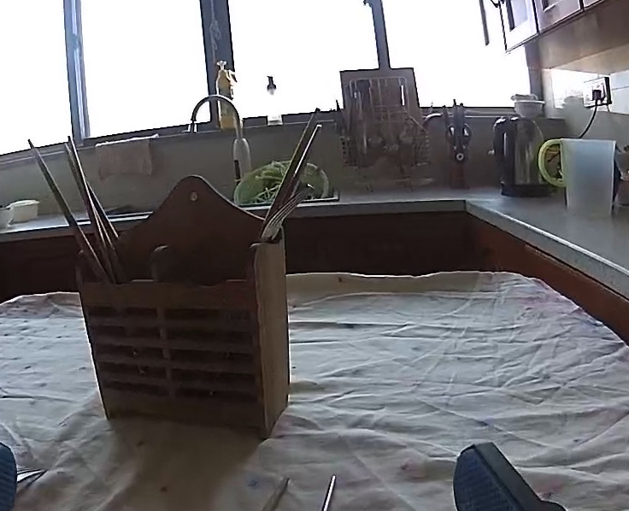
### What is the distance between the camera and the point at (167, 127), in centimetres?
211.1 centimetres.

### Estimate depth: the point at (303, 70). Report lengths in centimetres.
205.4 centimetres.

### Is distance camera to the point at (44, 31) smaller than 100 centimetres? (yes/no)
No.

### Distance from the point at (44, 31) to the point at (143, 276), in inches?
88.3 inches.

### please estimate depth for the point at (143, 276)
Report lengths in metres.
0.417 metres.

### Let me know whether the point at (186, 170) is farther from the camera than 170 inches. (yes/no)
No.

